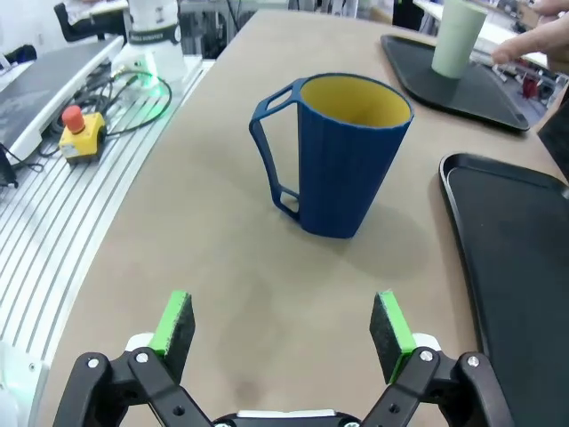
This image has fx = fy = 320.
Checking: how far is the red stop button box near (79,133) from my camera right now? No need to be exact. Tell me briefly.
Somewhere near 48 cm.
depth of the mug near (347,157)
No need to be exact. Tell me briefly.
Looks like 19 cm.
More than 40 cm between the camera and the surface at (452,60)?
yes
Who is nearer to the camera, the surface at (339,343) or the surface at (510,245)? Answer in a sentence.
That's the surface at (339,343).
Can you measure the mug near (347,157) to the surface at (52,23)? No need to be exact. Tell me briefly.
Around 335 cm, point to point.
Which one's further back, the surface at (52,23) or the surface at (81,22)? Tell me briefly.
The surface at (52,23), I'd say.
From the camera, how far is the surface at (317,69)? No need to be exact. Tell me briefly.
Approximately 49 cm.
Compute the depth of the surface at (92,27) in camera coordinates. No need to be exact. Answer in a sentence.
Its depth is about 165 cm.
